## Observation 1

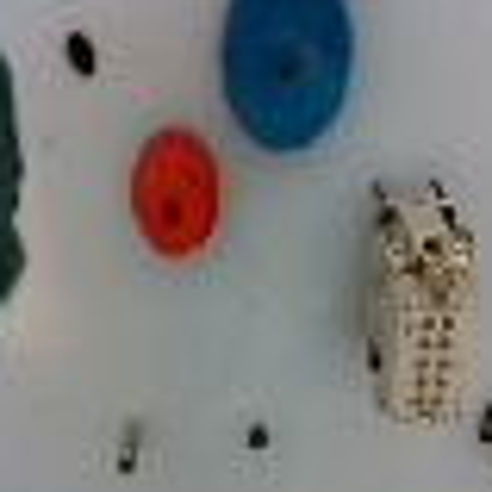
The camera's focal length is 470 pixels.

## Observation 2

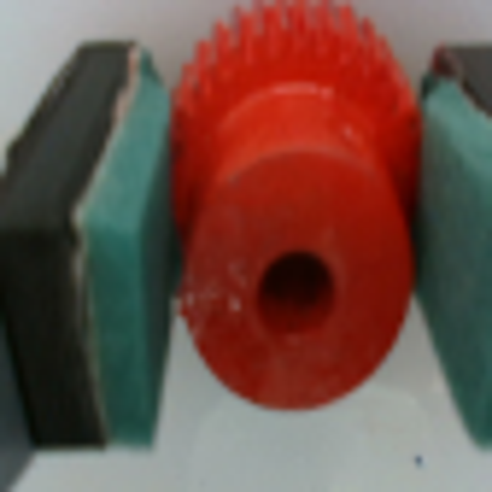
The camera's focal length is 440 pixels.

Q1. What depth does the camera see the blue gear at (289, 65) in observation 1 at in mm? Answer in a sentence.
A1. The range from the camera to the blue gear at (289, 65) in observation 1 is 285 millimetres.

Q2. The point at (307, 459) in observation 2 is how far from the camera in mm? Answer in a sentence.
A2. Seen from the camera, the point at (307, 459) in observation 2 lies at a depth of 264 millimetres.

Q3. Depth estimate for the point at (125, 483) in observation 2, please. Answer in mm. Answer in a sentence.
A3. In camera coordinates, the point at (125, 483) in observation 2 has a depth of 268 millimetres.

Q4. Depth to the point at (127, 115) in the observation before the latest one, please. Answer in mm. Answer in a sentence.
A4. The distance between the lens and the point at (127, 115) in the observation before the latest one is 335 millimetres.

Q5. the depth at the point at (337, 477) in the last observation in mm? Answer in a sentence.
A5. The point at (337, 477) in the last observation lies at roughly 268 millimetres from the camera.

